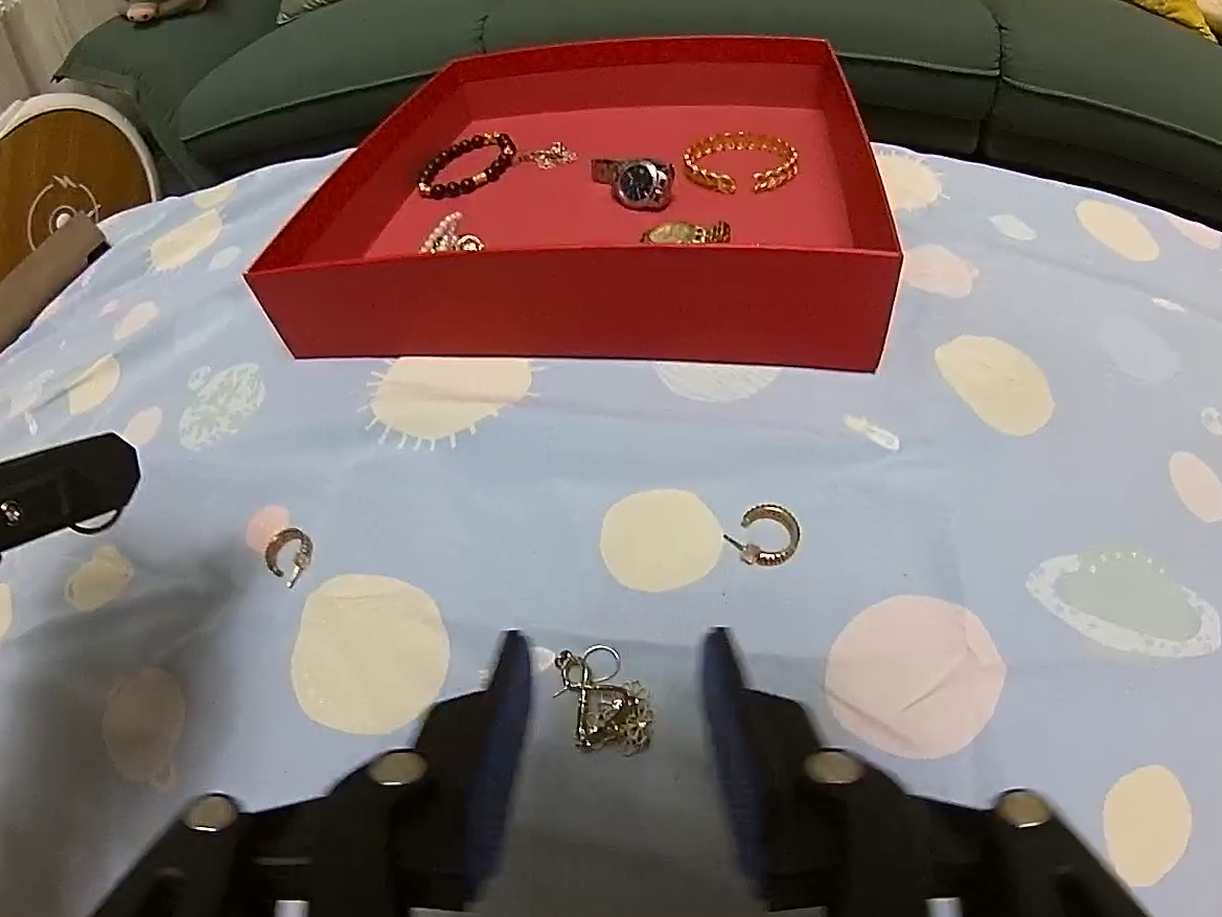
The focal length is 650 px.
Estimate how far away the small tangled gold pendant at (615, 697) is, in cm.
16.5
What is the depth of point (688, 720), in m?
0.149
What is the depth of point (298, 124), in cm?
88.0
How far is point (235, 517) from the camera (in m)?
0.209
